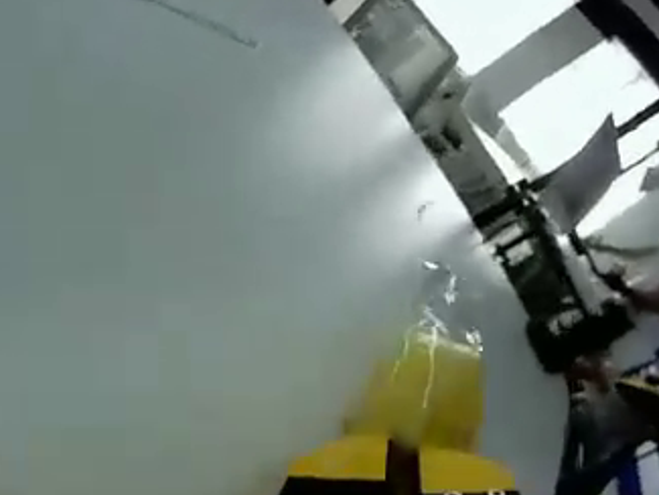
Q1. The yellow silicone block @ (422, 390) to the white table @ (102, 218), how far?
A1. 0.157 m

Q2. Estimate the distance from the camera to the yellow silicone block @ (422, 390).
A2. 0.117 m

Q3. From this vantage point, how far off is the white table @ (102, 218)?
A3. 0.180 m

